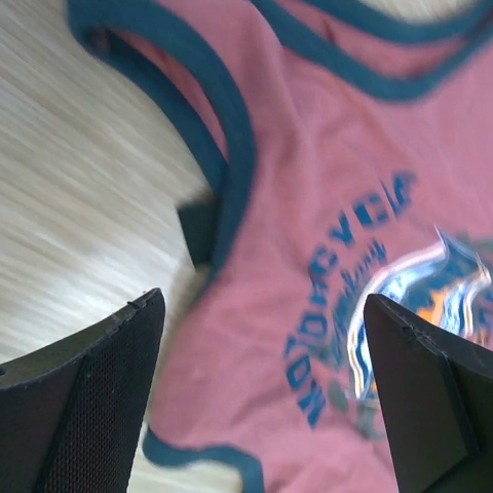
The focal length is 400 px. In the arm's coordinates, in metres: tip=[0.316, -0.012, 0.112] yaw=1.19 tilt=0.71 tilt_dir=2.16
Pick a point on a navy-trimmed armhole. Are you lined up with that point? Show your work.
Navy-trimmed armhole: at (146, 20)
Spot straight below the gripper: (193, 232)
Gap right in the picture ≈ -0.019 m
Gap up in the picture ≈ 0.107 m
Picture right, in the arm's axes = (cos(yaw), sin(yaw)) = (cos(1.19), sin(1.19)) = (0.372, 0.928)
Picture up, in the arm's axes = (-sin(yaw), cos(yaw)) = (-0.928, 0.372)
Move = gap right × picture right + gap up × picture up = -0.019 × (0.372, 0.928) + 0.107 × (-0.928, 0.372) = (-0.106, 0.022) m
New position = tip + move = (0.316, -0.012) + (-0.106, 0.022) = (0.210, 0.010) m
Distance to move = √((-0.106)² + 0.022²) = 0.108 m
Lined up (within 0.02 m)? 0.108 ≥ 0.02, so no
